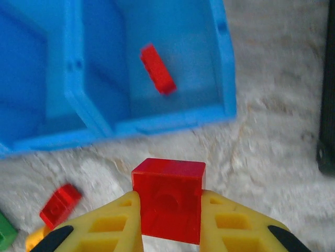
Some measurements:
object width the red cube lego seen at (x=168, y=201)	1.0 in
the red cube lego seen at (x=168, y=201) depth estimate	3.5 in
